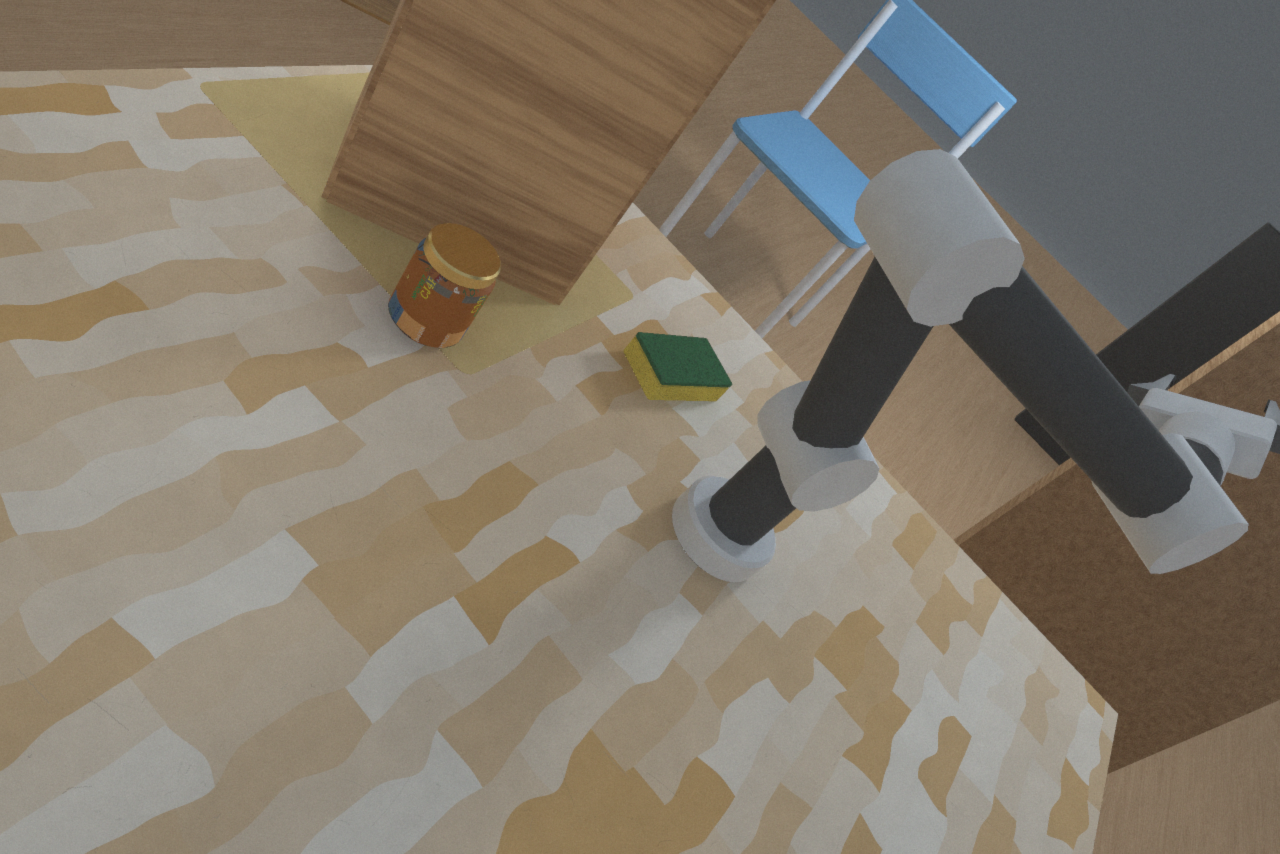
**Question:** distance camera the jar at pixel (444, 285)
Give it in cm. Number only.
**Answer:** 78.9

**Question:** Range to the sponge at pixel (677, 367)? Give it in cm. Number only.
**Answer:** 99.3

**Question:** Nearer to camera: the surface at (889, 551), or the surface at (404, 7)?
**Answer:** surface at (404, 7)

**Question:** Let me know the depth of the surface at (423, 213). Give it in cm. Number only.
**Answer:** 90.5

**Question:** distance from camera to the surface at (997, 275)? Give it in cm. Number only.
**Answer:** 59.7

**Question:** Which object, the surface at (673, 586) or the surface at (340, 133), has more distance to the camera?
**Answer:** surface at (340, 133)

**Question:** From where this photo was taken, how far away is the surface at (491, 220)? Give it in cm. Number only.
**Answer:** 91.4

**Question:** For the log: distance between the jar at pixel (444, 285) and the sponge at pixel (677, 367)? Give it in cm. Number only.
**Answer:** 30.0

